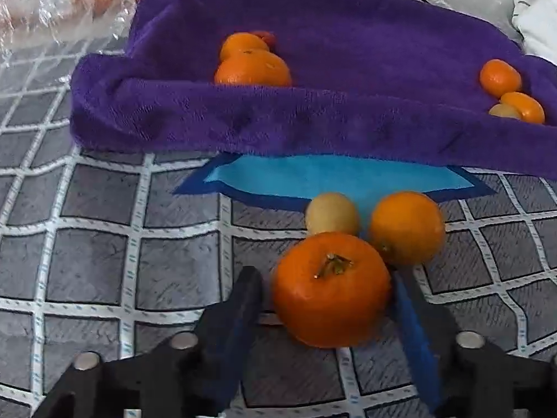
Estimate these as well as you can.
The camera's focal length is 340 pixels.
Ignore everything else; how wide is the big orange at (330, 283)? ~39 mm
What's the distance from my viewpoint to the big orange at (330, 283)? ~102 mm
